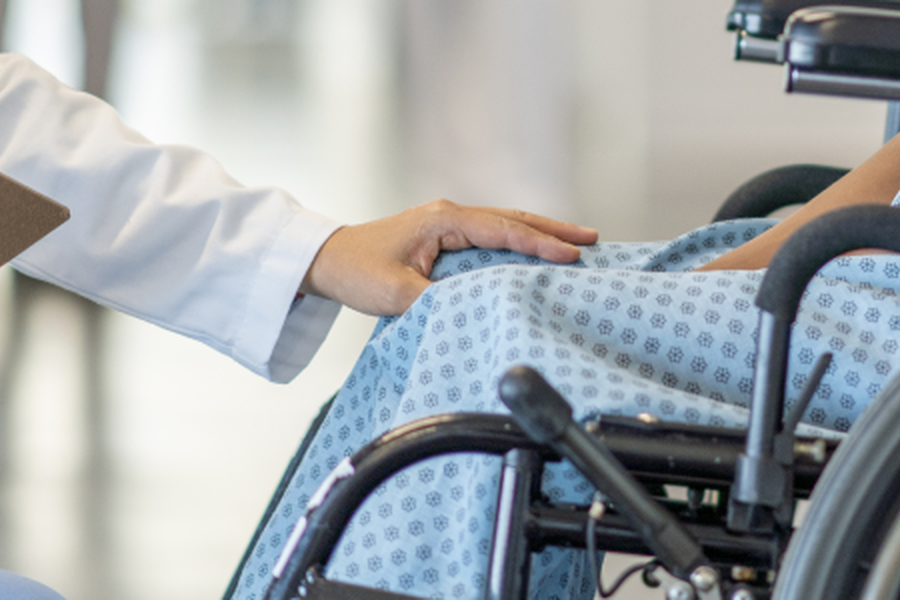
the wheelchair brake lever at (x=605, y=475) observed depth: 100.7 centimeters.
